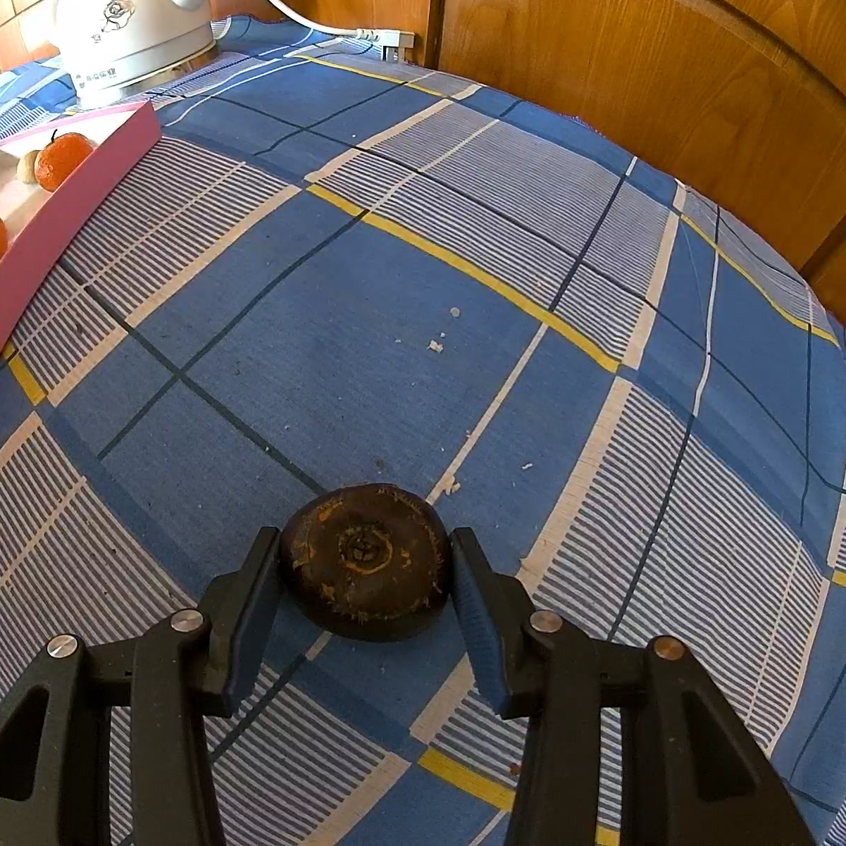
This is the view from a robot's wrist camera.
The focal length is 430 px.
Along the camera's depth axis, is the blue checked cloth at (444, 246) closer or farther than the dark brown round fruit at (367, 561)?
farther
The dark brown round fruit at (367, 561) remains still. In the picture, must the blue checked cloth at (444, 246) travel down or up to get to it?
down
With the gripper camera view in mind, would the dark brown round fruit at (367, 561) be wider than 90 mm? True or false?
false
